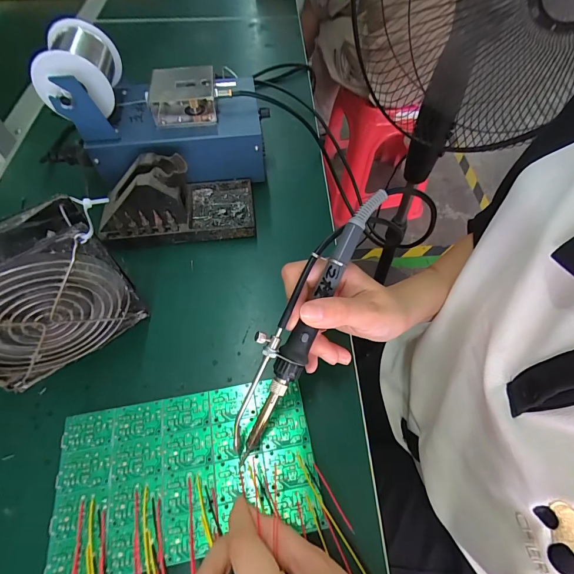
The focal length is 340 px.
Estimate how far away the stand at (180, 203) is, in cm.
34.9
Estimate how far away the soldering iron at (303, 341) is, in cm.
23.4
